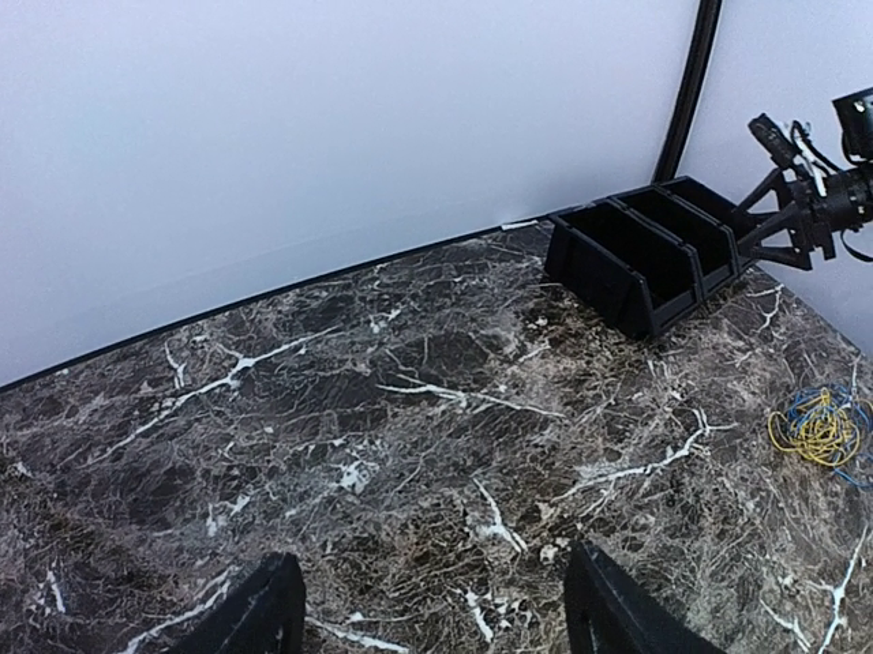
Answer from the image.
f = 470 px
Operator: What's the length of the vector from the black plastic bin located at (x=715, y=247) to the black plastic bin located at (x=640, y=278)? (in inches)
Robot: Approximately 9.2 inches
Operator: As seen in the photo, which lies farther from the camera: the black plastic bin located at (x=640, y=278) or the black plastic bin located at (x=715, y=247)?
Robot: The black plastic bin located at (x=715, y=247)
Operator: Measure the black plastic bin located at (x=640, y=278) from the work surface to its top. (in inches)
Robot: Approximately 3.2 inches
